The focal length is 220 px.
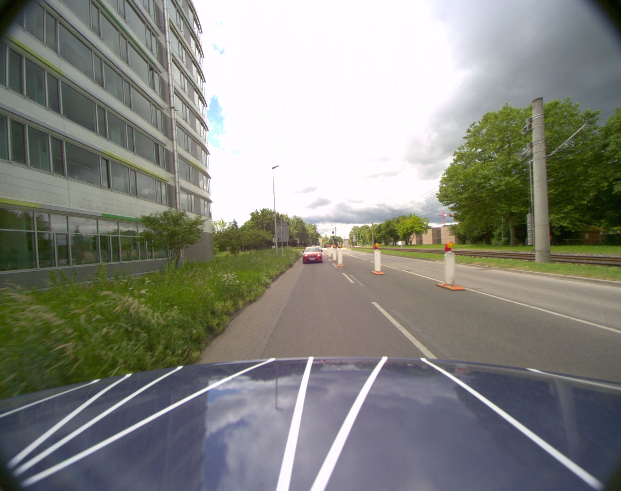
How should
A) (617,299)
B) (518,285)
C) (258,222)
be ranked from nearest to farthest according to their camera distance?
(617,299) < (518,285) < (258,222)

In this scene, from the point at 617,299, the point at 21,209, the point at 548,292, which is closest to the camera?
the point at 617,299

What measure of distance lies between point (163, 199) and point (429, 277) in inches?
864

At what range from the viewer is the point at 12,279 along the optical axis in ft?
31.1

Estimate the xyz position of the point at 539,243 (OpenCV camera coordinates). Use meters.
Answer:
(11.24, -0.23, 10.75)

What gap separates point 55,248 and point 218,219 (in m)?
58.7

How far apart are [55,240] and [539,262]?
24.4 m

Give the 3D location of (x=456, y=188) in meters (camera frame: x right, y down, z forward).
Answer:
(20.49, -8.38, 30.94)

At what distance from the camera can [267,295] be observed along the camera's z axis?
24.7ft

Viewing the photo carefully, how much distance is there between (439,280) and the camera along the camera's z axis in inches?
359

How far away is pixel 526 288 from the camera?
279 inches

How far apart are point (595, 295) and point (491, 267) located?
5.28 meters

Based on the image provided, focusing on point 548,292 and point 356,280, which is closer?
point 548,292

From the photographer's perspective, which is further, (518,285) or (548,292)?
(518,285)

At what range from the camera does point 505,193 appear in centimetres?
2640

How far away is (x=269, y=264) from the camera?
40.9 feet

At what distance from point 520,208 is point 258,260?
28328mm

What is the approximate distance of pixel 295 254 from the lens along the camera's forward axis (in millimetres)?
23352

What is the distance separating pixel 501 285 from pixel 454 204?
28.9 meters

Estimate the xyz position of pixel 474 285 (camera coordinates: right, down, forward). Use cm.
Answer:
(591, 135, 793)

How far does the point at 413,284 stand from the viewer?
8397mm

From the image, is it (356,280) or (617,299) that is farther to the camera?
(356,280)

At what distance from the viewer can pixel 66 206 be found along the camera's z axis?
1171 cm
